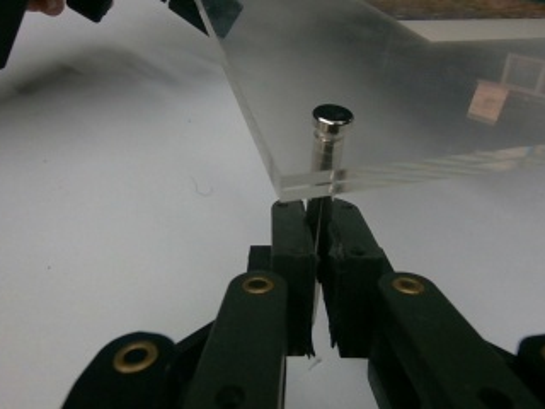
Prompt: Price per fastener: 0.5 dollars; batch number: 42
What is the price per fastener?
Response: 0.5 dollars

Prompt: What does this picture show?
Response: Your black gripper's fingers are around a small shiny metal piece by the corner of a clear sheet, above a pale surface.

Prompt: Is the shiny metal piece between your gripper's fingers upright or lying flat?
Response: Upright

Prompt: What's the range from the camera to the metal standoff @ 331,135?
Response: about 80 millimetres

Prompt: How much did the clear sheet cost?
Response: Can't tell from the photo.

